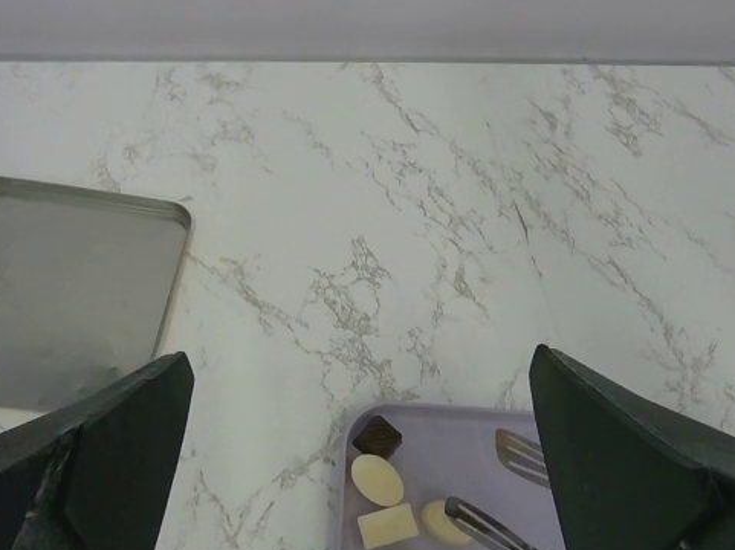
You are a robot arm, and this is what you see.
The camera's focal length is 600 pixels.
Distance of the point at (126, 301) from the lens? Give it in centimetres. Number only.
45.6
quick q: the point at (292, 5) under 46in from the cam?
yes
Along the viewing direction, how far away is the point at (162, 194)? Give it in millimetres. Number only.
511
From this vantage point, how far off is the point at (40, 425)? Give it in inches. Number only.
3.8
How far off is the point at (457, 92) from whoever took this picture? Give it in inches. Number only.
24.7
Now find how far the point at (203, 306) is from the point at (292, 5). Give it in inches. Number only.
12.8
